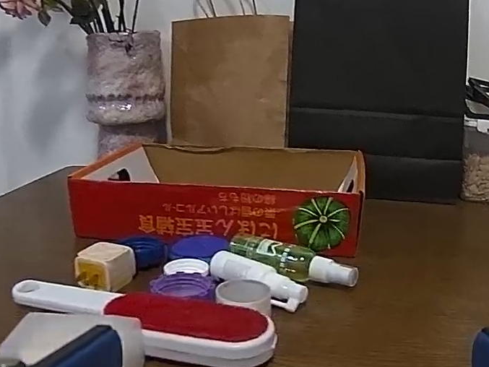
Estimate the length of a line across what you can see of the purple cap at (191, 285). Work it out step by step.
Physical size ≈ 5.5 cm
Edges: (151, 282), (215, 288)
Size in the image = sqrt((215 - 151)^2 + (288 - 282)^2) = 64 px
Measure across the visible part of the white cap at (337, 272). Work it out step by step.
Physical size ≈ 4.5 cm
Edges: (310, 266), (357, 278)
Size in the image = sqrt((357 - 310)^2 + (278 - 266)^2) = 49 px
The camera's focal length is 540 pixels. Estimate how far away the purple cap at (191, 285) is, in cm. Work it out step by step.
Distance = focal length * physical size / size in the image = 540 * 5.5 / 64 = 46.4 cm
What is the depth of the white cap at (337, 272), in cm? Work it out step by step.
Distance = focal length * physical size / size in the image = 540 * 4.5 / 49 = 49.6 cm
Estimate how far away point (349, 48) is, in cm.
74.9
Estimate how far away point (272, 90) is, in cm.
81.9
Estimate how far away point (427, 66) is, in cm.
73.3
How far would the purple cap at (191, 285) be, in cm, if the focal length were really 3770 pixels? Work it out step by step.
Distance = focal length * physical size / size in the image = 3770 * 5.5 / 64 = 324.0 cm
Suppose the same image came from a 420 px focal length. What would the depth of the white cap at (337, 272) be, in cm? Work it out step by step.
Distance = focal length * physical size / size in the image = 420 * 4.5 / 49 = 38.6 cm
